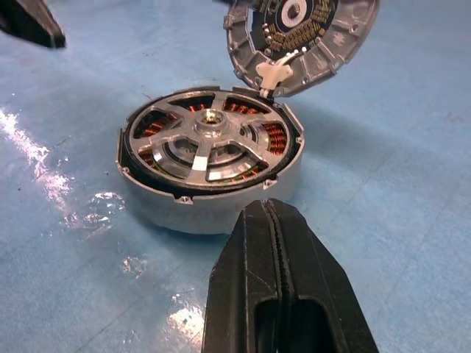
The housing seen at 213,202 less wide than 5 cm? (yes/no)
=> No.
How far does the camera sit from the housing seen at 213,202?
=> The depth of the housing seen at 213,202 is 12.6 cm.
